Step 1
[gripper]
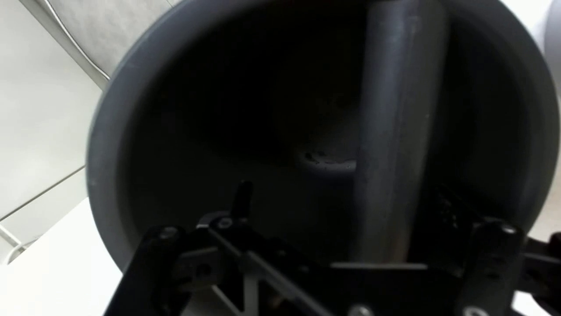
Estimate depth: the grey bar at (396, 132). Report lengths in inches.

4.4 inches

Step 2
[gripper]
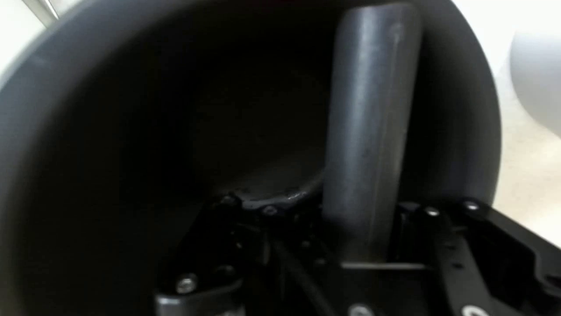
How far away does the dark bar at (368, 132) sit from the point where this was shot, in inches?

4.0 inches

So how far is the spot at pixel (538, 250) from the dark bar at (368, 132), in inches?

2.6 inches

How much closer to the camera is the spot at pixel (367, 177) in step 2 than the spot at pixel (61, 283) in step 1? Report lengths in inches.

13.7 inches

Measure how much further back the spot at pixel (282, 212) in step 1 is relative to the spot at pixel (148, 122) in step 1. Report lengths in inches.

4.3 inches

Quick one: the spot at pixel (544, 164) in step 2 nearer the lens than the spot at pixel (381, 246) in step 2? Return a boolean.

false

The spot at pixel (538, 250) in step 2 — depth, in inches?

4.0 inches

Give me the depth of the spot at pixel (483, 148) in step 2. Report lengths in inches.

5.0 inches

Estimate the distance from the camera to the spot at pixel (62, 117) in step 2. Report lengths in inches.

3.4 inches

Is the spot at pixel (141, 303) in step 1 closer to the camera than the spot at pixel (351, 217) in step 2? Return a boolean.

true

